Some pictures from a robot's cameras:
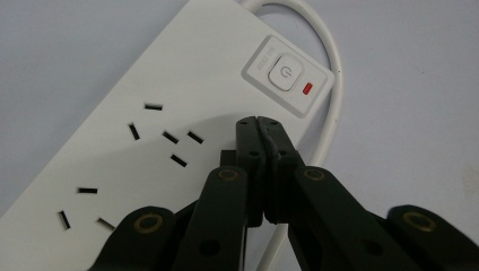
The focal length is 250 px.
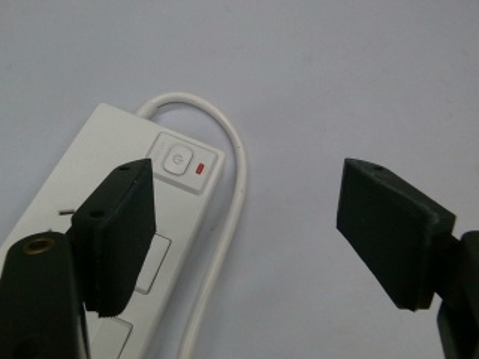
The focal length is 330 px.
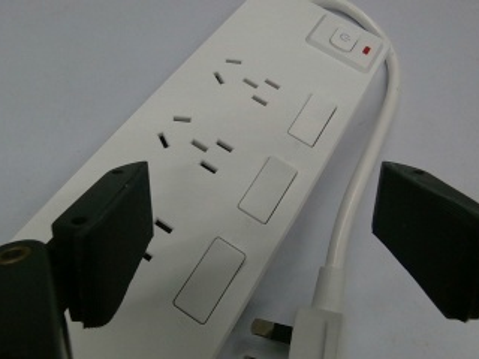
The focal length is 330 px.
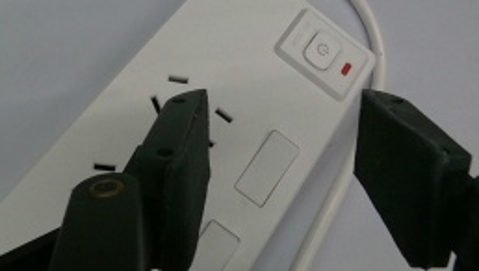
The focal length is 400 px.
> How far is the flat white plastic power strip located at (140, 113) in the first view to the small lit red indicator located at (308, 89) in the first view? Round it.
8cm.
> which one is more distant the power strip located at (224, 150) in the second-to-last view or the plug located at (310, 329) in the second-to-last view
The power strip.
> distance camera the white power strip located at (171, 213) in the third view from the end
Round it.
17cm.
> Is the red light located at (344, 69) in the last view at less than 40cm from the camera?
Yes.
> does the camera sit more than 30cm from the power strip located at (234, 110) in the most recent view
No.
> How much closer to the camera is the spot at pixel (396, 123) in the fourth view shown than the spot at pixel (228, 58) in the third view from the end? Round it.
16cm.
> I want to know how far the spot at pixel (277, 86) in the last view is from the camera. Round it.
17cm.
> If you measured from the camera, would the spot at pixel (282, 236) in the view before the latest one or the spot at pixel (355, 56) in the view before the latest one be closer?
The spot at pixel (282, 236) in the view before the latest one.
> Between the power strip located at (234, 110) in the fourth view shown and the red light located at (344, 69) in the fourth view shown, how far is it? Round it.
5cm.
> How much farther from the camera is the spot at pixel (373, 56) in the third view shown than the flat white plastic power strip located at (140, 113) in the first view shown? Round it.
7cm.
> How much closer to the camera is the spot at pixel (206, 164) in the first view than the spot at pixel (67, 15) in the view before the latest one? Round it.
9cm.
